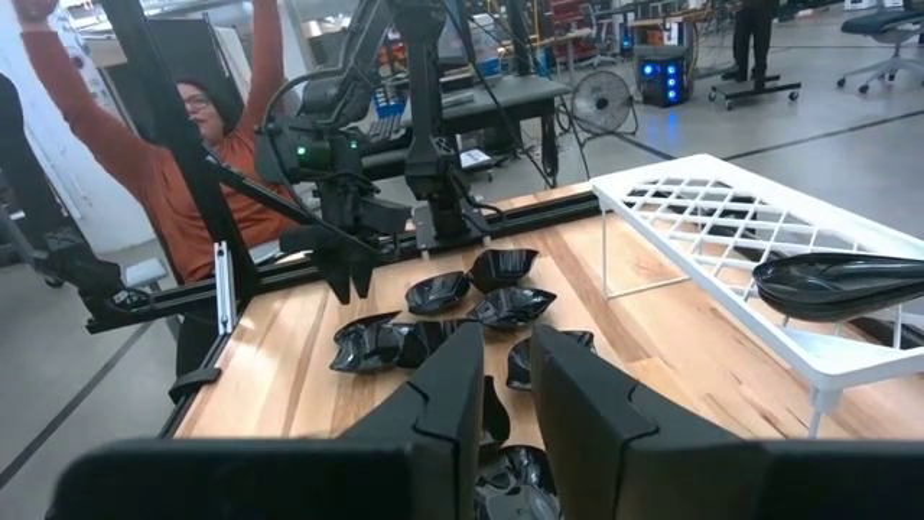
1. Straight-line distance, gripper fingertips to the white lattice tray at (713, 214)?
Approximately 36.0 centimetres.
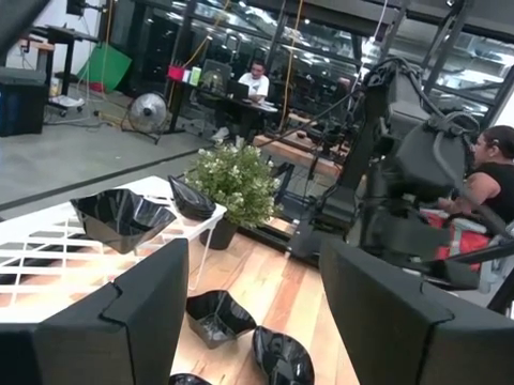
2. Straight-line distance, gripper fingertips to the small teardrop-shaped black dish at (281, 354)?
Approximately 40.6 centimetres.
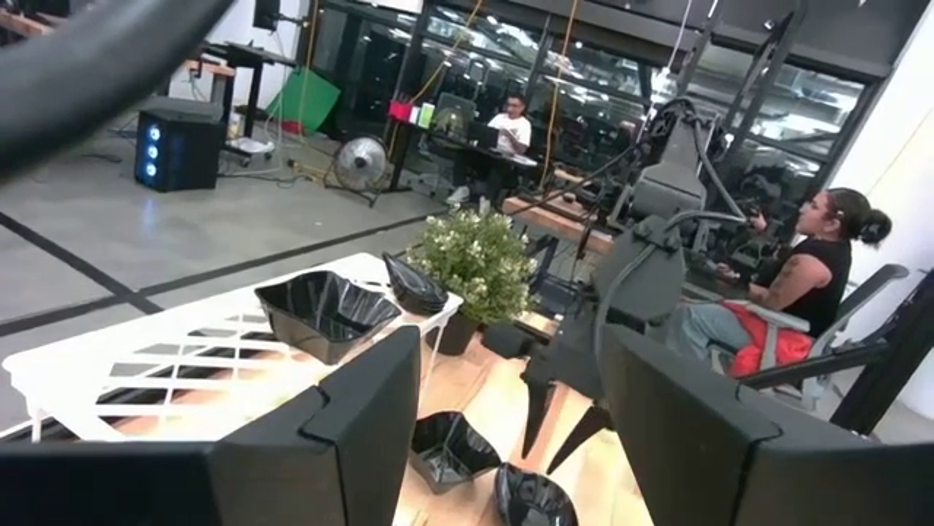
3. Straight-line distance, gripper fingertips to the squarish black dish at (326, 313)?
Approximately 30.6 centimetres.
